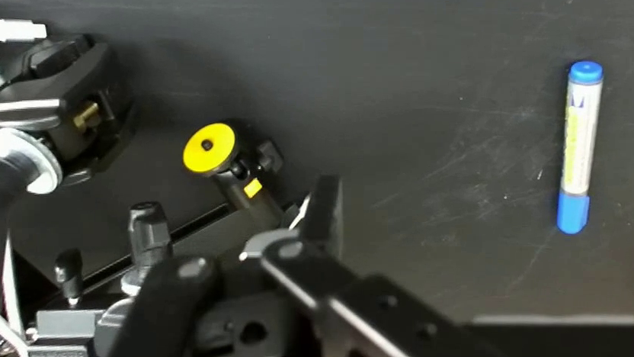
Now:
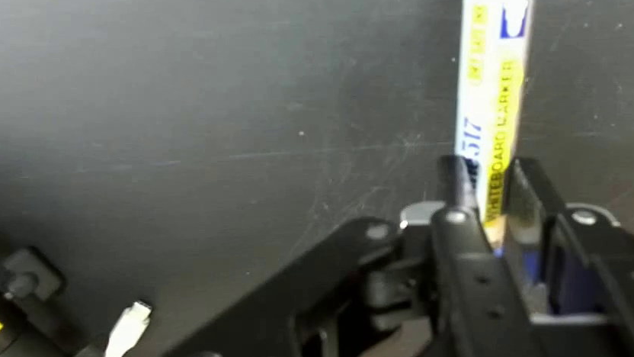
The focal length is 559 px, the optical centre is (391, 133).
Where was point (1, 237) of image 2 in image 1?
[253, 131]
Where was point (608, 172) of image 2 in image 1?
out of view
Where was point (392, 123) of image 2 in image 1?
[517, 101]
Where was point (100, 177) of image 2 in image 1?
[328, 105]
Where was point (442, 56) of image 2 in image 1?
[560, 68]
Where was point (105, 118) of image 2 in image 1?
[343, 72]
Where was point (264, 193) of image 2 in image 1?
[425, 129]
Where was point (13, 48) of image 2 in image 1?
[301, 23]
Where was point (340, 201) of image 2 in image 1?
[471, 141]
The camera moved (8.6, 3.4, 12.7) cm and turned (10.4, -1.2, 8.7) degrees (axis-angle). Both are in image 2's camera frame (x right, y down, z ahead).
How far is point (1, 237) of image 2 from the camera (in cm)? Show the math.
Same point in image 1: (253, 131)
Lens distortion: small
Without the rotation = (253, 131) rotated by (-10.4, 1.2, -8.7) degrees = (272, 253)
Disparity in x = 272 − 1 = 271 px
Pixels from centre = 272 − 391 = -119 px
Depth = (focal length × move right − pixels from centre × move ahead) ÷ disparity = (559 × 8.6 − (-119) × 12.7) ÷ 271 = (4807.4 − (-1511.3)) ÷ 271 = 6318.7 ÷ 271 = 23.3 cm
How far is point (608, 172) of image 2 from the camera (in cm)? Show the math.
Same point in image 1: out of view, so can't triangulate
Depth ≈ 22.7 cm
